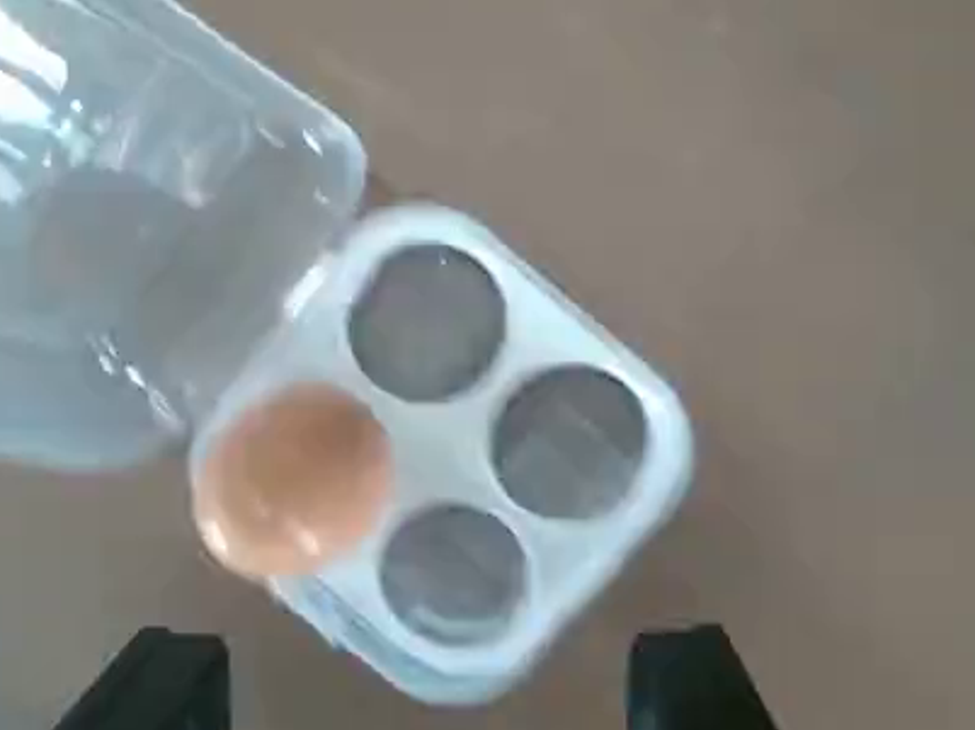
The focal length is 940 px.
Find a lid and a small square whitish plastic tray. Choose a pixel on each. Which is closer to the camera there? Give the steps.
Lid: pixel (27, 231), depth: about 20.2 cm
Small square whitish plastic tray: pixel (539, 437), depth: about 26.2 cm
Comparison: 20.2 < 26.2
Closer to the camera: lid
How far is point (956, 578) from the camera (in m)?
0.261
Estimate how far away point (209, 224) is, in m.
0.228
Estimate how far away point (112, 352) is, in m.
0.229
